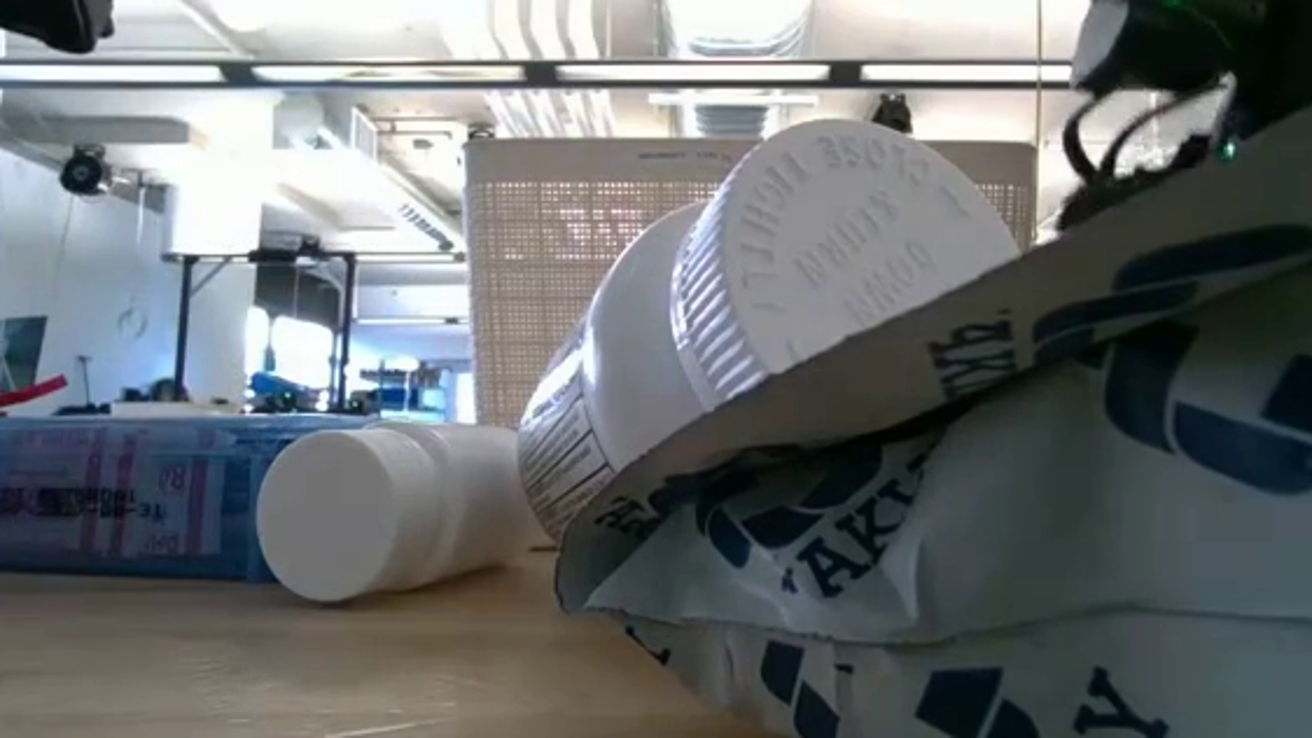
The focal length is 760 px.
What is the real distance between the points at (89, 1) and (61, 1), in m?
0.008
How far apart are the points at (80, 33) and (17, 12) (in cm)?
1.9
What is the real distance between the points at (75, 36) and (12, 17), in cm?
1.8
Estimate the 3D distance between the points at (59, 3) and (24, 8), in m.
0.01
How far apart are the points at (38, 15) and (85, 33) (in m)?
0.01
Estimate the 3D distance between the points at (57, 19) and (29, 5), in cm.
0.8
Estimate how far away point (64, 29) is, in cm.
26.3
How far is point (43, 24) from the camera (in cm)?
26.0
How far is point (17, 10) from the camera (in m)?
0.26
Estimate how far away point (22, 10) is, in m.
0.26
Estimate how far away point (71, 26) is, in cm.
26.2
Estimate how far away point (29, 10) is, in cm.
25.6
